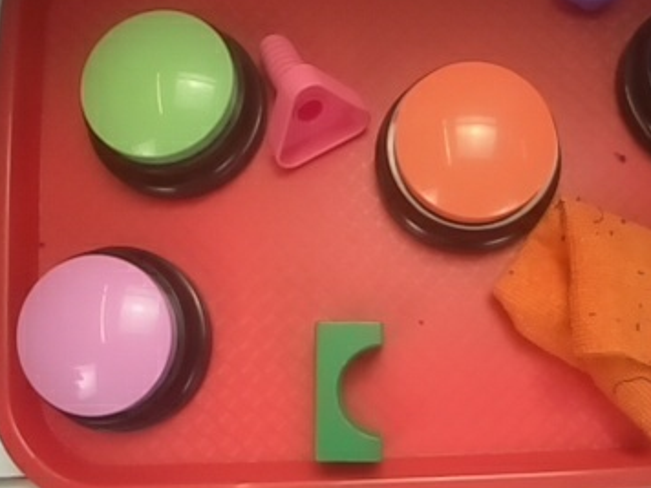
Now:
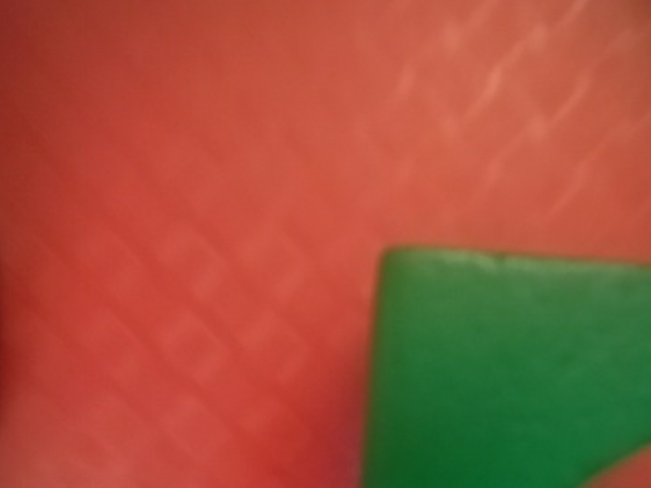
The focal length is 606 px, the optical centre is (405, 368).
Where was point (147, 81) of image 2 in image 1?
[259, 274]
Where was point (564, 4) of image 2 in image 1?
[374, 248]
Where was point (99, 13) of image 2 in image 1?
[244, 254]
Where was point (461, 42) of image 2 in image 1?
[346, 261]
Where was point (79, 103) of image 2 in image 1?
[239, 280]
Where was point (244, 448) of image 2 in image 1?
[289, 377]
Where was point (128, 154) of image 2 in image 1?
[254, 294]
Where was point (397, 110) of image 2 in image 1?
[329, 280]
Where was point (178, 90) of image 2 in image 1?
[268, 276]
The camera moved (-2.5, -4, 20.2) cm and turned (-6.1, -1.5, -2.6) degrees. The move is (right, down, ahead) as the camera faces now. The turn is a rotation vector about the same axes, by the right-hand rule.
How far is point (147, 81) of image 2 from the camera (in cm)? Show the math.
Match in image 1: (259, 274)
Lens distortion: too large to triangulate
Estimated depth ≈ 7.7 cm
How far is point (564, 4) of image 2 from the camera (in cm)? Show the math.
Match in image 1: (374, 248)
Lens distortion: too large to triangulate
Estimated depth ≈ 7.6 cm
